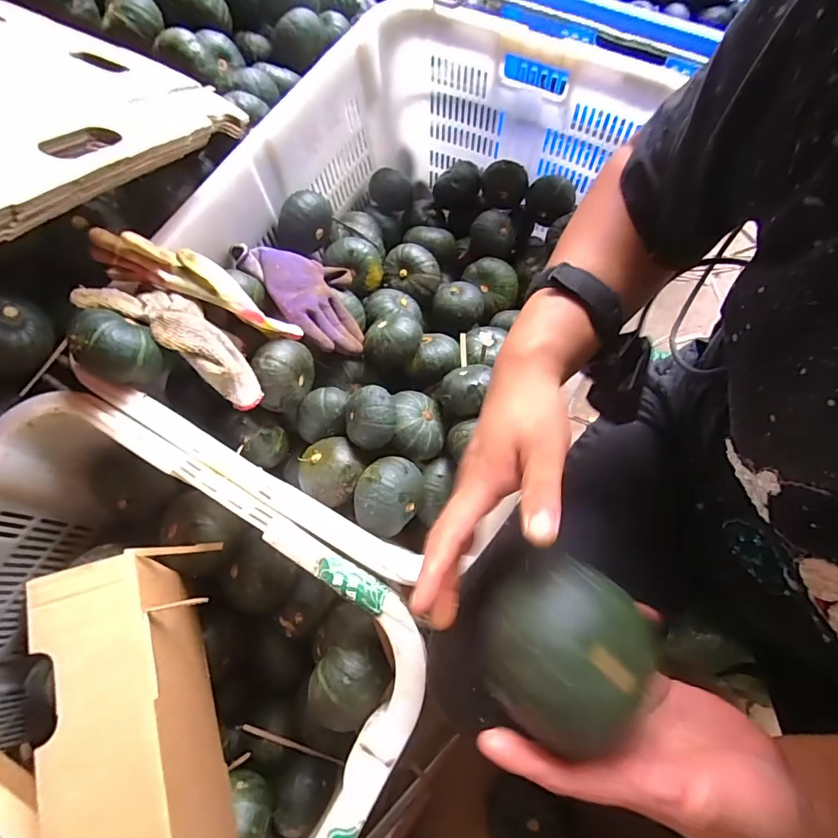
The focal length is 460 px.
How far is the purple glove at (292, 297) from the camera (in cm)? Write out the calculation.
Endpoints: (233, 246), (363, 351)
True size ≈ 21.5 cm
Size in the image = √((363 − 233)² + (351 − 246)²) = 167 px
Depth = focal length × true size / size in the image = 460 × 21.5 / 167 = 59.2 cm
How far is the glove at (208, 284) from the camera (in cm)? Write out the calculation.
Endpoints: (93, 251), (303, 332)
True size ≈ 24.3 cm
Size in the image = √((303 − 93)² + (332 − 251)²) = 225 px
Depth = focal length × true size / size in the image = 460 × 24.3 / 225 = 49.7 cm
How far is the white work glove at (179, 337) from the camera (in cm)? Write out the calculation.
Endpoints: (78, 288), (259, 404)
True size ≈ 21.6 cm
Size in the image = √((259 − 78)² + (404 − 288)²) = 215 px
Depth = focal length × true size / size in the image = 460 × 21.6 / 215 = 46.2 cm
